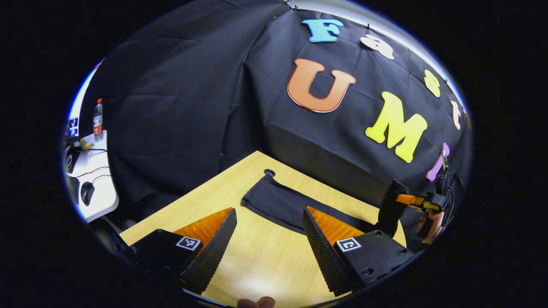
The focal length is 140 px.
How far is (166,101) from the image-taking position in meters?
0.460

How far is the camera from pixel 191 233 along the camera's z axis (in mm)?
79

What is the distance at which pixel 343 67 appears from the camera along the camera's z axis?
463 mm

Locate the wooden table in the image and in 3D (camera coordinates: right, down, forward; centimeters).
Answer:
(265, 260), at (-1.8, 27.4, 23.1)

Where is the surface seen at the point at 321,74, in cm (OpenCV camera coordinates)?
(22.9, -44.8, 51.5)

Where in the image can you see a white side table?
[96,192]

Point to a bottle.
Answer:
(98, 119)

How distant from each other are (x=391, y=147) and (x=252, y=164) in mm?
701

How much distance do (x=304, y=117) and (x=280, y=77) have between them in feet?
0.871

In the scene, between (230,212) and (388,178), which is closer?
(230,212)

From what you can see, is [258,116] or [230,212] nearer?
[230,212]

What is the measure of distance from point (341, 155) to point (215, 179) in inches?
22.04

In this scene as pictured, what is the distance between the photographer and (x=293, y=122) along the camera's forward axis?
625 mm

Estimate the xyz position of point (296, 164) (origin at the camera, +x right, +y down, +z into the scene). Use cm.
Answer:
(11.9, 4.2, 69.9)

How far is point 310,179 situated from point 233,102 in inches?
24.16

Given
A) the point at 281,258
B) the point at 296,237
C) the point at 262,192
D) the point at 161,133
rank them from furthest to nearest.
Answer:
the point at 161,133 > the point at 262,192 > the point at 296,237 > the point at 281,258

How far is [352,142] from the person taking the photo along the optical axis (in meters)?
0.563

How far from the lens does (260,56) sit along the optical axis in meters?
0.534

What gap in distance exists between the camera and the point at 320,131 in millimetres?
601

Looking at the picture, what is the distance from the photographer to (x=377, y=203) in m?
0.599
